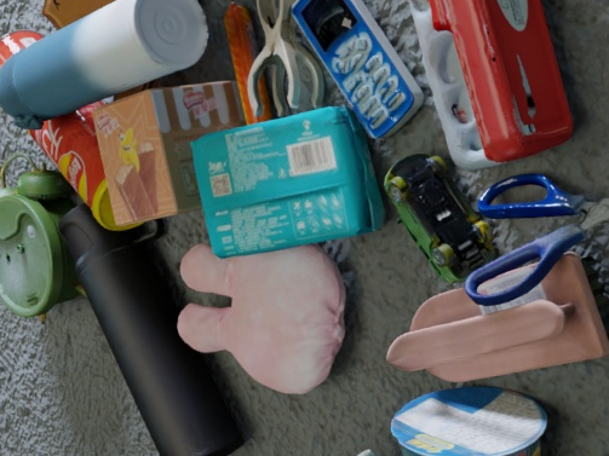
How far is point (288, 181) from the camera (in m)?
0.77
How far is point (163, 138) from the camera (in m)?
0.83
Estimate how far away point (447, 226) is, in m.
0.71
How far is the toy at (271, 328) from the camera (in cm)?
85.1
